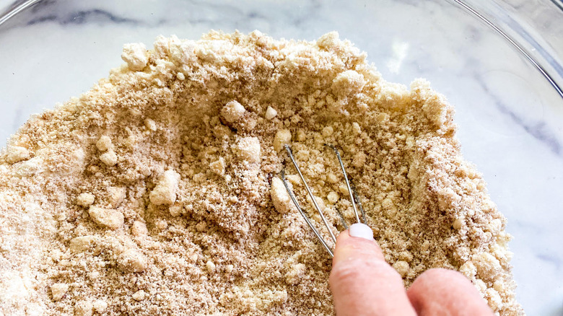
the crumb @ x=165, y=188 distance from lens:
192 millimeters.
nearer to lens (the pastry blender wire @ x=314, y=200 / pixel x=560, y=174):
The pastry blender wire @ x=314, y=200.
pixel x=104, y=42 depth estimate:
228 millimeters.
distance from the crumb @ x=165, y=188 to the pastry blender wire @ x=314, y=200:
55 millimeters.
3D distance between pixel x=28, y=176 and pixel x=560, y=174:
213 millimeters.
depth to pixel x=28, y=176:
184 millimeters.
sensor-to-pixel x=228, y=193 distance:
191 millimeters.
